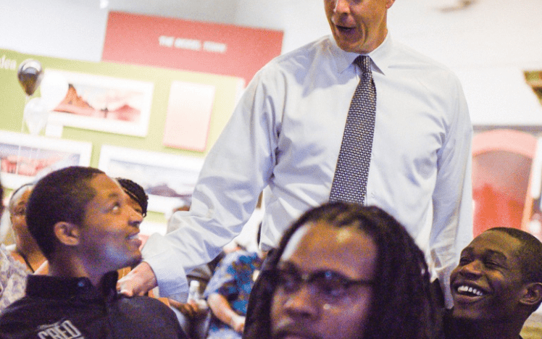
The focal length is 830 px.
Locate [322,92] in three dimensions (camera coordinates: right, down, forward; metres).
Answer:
(0.12, -0.18, 1.97)

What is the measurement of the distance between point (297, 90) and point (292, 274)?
0.89 meters

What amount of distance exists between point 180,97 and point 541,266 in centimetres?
596

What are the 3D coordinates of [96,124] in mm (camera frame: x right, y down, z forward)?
(-1644, -426, 7826)

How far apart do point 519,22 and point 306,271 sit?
595 centimetres

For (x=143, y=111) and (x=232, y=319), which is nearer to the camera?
(x=232, y=319)

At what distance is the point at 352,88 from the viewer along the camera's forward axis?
198 centimetres

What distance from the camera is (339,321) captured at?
111 cm

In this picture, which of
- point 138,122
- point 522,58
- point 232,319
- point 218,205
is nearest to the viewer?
point 218,205

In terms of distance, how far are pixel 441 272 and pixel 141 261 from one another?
773 millimetres

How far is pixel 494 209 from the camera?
6386 millimetres

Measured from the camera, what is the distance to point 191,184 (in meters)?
7.75

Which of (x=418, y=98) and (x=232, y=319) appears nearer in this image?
(x=418, y=98)

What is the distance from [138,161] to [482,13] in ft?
11.1

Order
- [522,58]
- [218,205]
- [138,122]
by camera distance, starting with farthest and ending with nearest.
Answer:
[138,122] → [522,58] → [218,205]

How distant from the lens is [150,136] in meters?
7.81

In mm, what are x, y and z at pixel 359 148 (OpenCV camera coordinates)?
(207, -48, 1915)

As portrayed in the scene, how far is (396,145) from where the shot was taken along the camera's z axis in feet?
6.39

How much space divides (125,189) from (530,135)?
4264 mm

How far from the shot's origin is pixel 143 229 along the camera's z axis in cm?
768

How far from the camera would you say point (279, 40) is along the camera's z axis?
10.3m

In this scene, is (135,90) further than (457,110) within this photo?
Yes

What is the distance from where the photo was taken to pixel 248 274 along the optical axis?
447 centimetres
